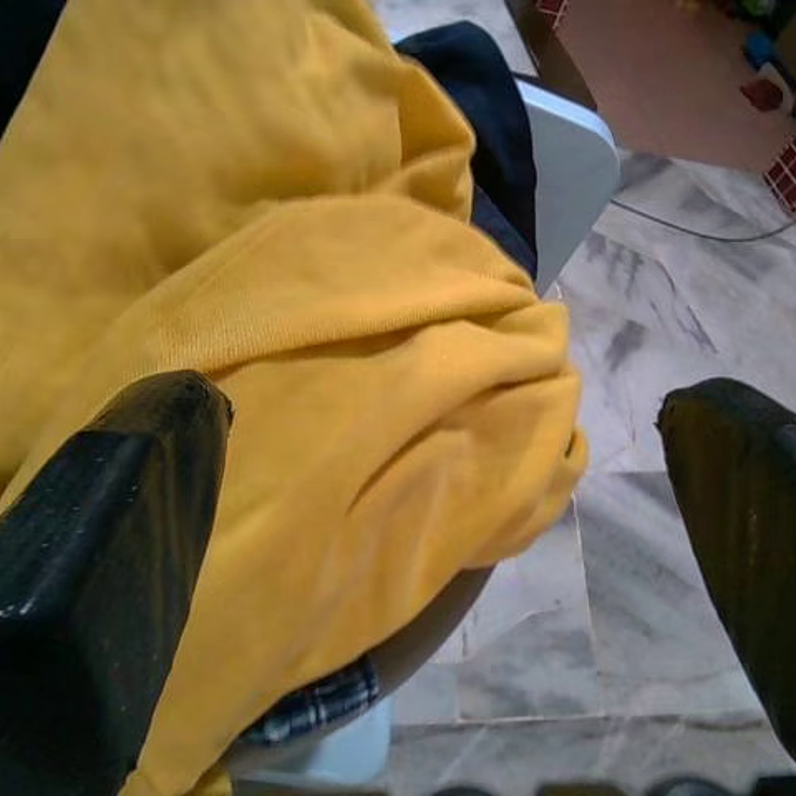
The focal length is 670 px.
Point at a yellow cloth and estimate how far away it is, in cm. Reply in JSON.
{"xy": [226, 194], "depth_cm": 19.6}
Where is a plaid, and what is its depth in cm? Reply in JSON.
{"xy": [347, 692], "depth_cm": 21.2}
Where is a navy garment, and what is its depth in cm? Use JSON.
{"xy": [461, 57], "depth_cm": 36.4}
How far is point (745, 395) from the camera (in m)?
0.089
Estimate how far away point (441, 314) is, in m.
0.203
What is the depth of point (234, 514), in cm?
15.4
